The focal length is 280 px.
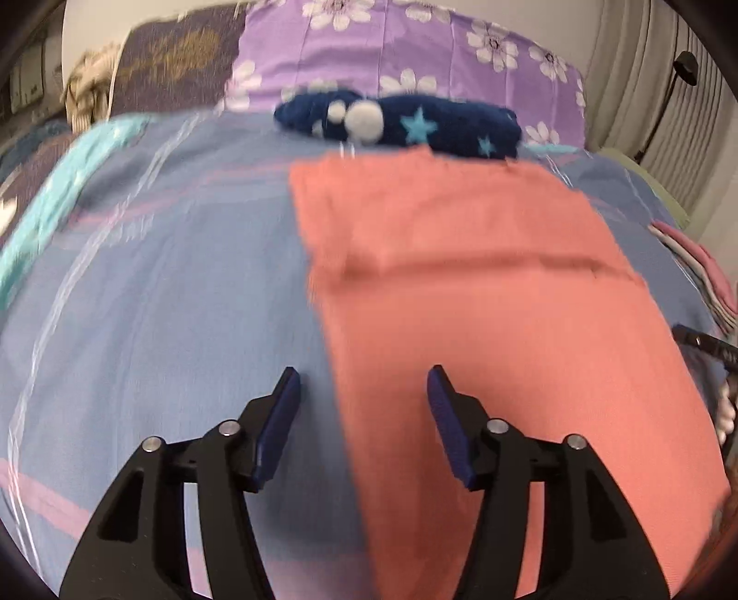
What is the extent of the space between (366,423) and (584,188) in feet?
2.71

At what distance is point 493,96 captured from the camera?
0.77 metres

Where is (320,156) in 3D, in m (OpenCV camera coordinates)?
(-0.051, -0.164, 0.292)

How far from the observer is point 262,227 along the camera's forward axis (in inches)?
7.94

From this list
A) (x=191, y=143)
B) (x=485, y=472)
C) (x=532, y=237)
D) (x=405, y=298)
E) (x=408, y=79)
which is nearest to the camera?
(x=485, y=472)

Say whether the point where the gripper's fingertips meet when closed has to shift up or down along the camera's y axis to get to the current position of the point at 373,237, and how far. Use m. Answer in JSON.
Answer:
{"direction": "up", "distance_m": 0.075}

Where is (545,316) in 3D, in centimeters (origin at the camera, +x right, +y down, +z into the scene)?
(12.3, 1.1, 16.7)

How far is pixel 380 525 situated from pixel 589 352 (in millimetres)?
173

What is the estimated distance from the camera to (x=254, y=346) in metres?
0.14

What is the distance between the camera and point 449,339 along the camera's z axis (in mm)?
146

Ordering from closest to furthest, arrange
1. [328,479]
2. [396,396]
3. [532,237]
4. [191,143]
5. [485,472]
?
1. [485,472]
2. [328,479]
3. [396,396]
4. [532,237]
5. [191,143]

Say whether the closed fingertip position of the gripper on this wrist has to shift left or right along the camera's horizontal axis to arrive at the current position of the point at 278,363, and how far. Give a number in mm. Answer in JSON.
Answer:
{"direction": "left", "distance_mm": 43}

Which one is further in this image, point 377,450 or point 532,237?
point 532,237

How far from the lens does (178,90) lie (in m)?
0.57

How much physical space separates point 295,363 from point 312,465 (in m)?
0.05

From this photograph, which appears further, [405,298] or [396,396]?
[405,298]

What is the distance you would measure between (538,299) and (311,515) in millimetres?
192

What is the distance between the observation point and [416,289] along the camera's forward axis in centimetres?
16.3

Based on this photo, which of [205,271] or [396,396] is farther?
[205,271]

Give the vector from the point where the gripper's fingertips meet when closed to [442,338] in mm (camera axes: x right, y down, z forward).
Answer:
(41, -15, 15)

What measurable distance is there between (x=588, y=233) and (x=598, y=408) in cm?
24.8

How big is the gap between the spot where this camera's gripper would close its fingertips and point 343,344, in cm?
1.8

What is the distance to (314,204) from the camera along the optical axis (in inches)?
7.95

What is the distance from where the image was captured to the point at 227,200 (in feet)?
0.74

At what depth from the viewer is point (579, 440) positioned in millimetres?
62

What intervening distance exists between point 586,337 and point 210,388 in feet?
0.79

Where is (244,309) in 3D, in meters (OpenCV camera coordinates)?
(-0.070, 0.005, 0.152)
